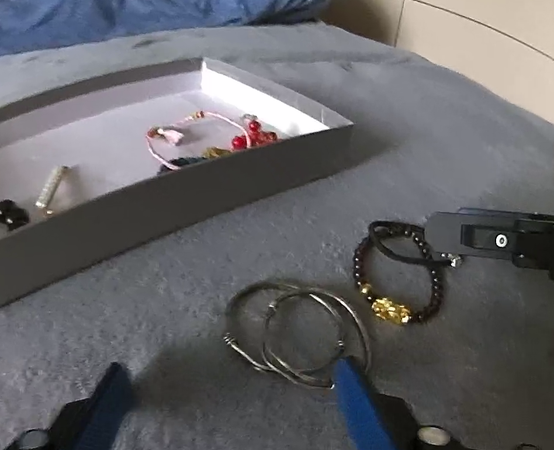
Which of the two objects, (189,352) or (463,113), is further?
(463,113)

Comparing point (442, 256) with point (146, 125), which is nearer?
point (442, 256)

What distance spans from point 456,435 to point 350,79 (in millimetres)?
471

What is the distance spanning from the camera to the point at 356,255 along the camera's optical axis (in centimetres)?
17.9

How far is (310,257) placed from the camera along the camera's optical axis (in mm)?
176

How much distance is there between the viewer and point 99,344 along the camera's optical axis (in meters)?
0.120

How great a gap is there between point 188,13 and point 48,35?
36.5cm

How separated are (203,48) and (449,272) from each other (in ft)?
1.736

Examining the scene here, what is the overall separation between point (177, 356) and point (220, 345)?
1.7 cm

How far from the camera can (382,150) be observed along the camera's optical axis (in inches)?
11.56

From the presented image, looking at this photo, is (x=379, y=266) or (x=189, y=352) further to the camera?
(x=379, y=266)

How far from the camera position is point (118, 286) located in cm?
14.4

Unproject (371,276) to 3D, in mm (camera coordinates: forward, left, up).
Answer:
(171, -47, -24)

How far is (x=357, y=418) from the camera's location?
90 millimetres

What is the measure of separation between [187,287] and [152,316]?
0.83 inches

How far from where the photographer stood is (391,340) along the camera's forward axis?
0.466 feet

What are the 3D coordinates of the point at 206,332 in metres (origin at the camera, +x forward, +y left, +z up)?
(0.133, 0.027, -0.042)

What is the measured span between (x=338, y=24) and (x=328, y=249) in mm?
1828

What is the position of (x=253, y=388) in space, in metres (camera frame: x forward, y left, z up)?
(0.117, 0.007, -0.057)

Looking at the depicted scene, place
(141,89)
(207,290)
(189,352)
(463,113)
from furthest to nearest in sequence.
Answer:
1. (463,113)
2. (141,89)
3. (207,290)
4. (189,352)

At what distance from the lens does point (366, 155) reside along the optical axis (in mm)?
280

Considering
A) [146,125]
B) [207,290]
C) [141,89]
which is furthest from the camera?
[141,89]

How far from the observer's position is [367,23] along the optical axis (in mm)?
1495
